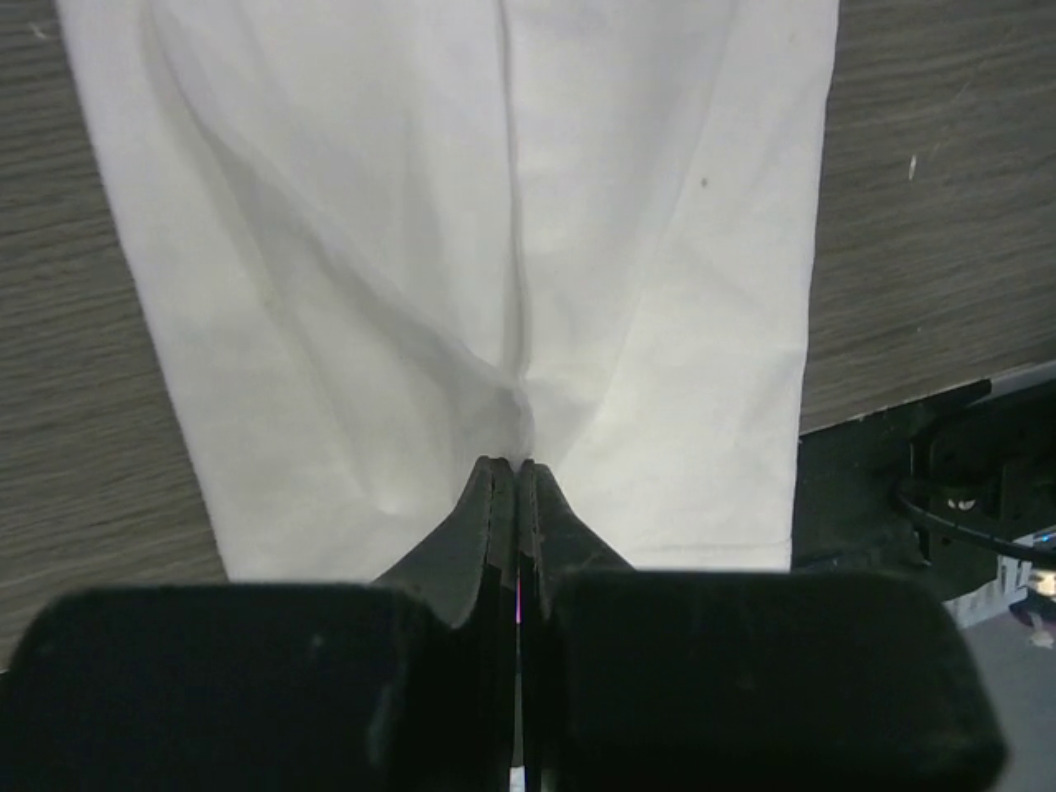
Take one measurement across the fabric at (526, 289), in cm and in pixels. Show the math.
Actual span ≈ 22.3 cm
Edge pixels: (139, 289), (807, 289)
Apparent span = 807 - 139 = 668 px
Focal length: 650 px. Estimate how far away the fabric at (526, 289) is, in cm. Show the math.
Distance from the camera = focal length * actual span / apparent span = 650 * 22.3 / 668 = 21.7 cm
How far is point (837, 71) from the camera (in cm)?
22.8
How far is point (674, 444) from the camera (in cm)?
24.1
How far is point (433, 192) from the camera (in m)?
0.20
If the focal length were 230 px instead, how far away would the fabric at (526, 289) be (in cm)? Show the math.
Distance from the camera = focal length * actual span / apparent span = 230 * 22.3 / 668 = 7.7 cm
